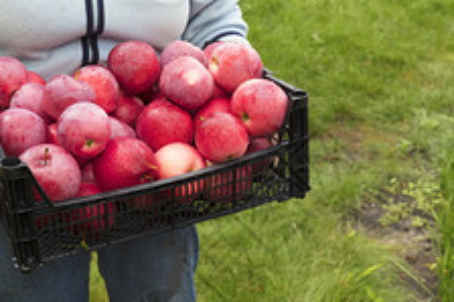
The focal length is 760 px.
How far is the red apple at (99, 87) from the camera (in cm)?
148.3
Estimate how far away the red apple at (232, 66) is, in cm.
153.6
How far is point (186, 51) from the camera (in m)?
1.58
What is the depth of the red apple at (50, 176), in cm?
128.7
